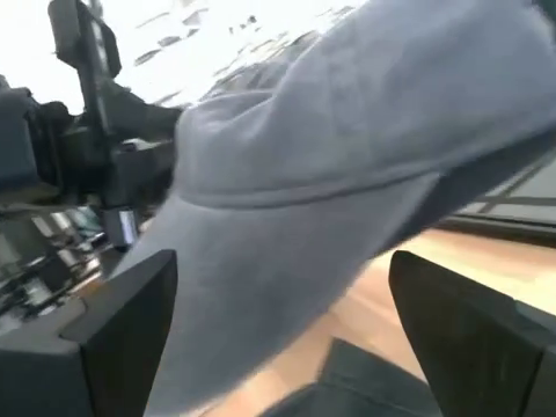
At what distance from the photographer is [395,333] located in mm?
404

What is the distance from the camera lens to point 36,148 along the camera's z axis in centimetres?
18.2

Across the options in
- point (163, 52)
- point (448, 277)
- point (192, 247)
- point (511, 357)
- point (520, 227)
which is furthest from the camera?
point (163, 52)

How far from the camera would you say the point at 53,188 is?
0.201 m

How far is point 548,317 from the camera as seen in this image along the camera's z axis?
7.1 centimetres

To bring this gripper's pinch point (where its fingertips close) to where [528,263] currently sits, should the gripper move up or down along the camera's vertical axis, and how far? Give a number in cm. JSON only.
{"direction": "down", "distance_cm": 3.6}

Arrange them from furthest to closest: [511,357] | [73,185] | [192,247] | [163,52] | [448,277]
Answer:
[163,52] > [73,185] > [192,247] > [448,277] > [511,357]

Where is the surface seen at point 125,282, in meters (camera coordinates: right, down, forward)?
(-0.033, 0.016, 0.080)

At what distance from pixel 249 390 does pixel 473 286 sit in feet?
1.364

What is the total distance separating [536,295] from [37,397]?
0.408 m

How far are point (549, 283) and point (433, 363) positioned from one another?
1.123 feet

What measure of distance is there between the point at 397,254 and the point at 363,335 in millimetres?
349

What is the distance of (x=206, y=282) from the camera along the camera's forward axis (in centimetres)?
11.7

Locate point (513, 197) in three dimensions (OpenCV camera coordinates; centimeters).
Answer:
(135.2, -6.3, 225.1)

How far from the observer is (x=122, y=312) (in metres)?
0.068

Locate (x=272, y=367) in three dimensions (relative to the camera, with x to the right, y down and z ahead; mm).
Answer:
(-7, 194, 458)

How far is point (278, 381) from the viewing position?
43.1cm

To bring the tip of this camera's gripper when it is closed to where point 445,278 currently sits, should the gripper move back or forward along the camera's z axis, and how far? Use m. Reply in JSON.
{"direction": "back", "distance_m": 0.022}

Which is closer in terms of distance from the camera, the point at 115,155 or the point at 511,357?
the point at 511,357

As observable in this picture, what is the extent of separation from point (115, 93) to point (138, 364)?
0.614 feet

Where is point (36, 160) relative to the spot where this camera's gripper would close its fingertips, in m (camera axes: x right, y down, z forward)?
(-0.123, -0.043, 0.069)

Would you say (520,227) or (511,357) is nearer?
(511,357)

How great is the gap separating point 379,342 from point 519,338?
1.197 ft

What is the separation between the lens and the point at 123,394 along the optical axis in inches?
2.77

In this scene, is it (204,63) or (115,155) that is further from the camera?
(204,63)

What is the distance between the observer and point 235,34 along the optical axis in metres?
2.712

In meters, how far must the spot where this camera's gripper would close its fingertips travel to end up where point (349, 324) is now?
0.380
